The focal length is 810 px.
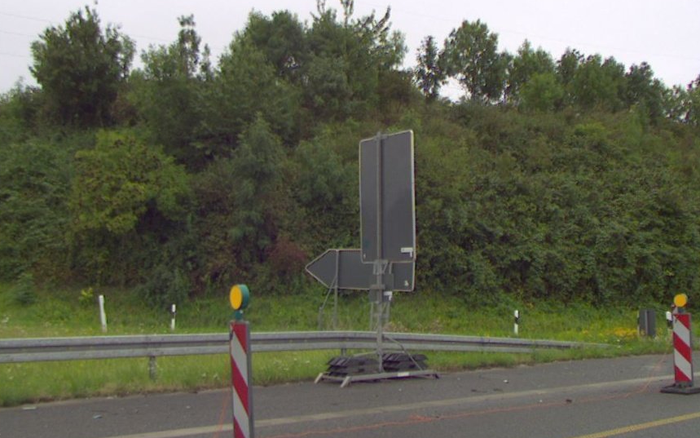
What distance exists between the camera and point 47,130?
3986 cm

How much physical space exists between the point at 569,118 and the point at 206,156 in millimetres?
24625

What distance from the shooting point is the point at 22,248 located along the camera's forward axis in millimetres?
33098

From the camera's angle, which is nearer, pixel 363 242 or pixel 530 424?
pixel 530 424

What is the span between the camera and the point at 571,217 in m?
38.6

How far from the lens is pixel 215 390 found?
11.3 meters

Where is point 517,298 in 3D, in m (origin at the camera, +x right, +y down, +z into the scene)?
(6.90, 3.18, 34.15)

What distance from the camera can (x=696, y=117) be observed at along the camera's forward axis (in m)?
69.7

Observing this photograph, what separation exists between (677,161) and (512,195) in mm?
18005

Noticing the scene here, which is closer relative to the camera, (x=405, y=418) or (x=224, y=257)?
(x=405, y=418)

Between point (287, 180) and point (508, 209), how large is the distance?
387 inches

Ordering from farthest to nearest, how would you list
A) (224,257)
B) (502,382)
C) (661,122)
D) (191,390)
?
(661,122) > (224,257) > (502,382) > (191,390)

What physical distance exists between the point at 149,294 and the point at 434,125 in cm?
1816

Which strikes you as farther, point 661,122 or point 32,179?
point 661,122

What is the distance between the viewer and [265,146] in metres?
33.1

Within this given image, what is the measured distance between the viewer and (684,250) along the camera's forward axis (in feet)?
129

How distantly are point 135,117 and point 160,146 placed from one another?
10.3m

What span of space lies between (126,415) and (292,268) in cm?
2378

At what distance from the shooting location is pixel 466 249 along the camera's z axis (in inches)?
1363

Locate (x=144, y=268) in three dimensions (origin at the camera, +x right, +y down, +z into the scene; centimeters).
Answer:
(-838, 195, 3226)

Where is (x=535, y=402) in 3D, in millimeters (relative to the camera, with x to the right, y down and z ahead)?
(2419, 2317, 10694)

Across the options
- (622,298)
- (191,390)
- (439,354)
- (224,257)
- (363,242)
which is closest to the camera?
(191,390)

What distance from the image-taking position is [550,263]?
35.2 m
